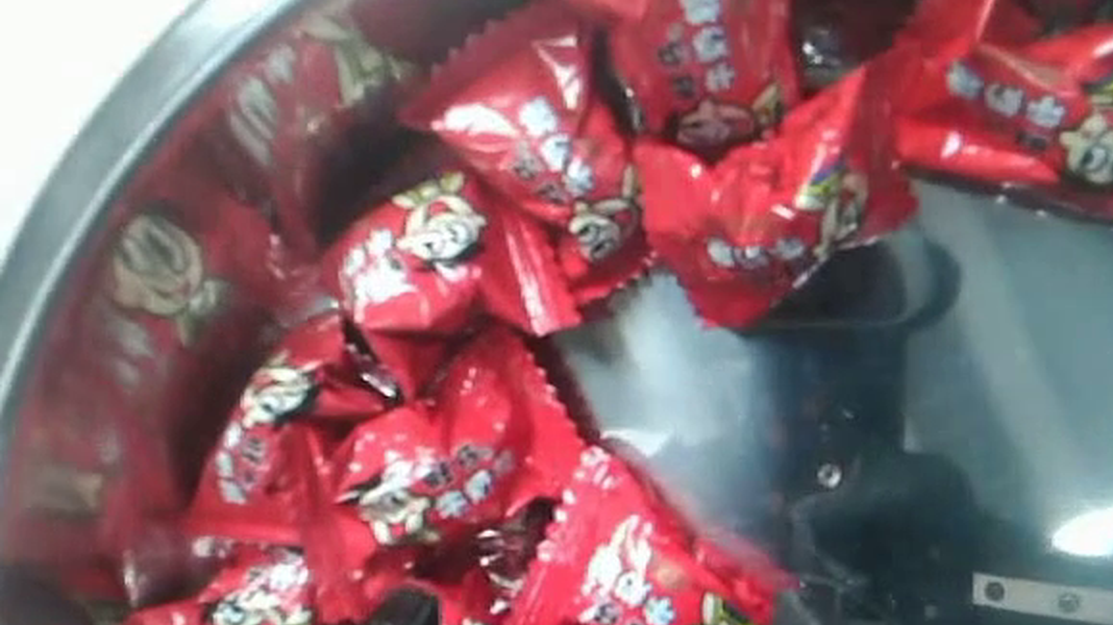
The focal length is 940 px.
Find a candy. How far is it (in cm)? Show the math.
Position in the image: (702, 62)
Edge pixels: (616, 70), (794, 70)
Span in pixels = 794 - 616 = 178 px
Real span ~ 2.2 cm
Depth = focal length * real span / span in pixels = 940 * 2.2 / 178 = 11.6 cm
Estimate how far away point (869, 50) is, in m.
0.117
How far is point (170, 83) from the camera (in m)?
0.112
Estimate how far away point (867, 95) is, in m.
0.107
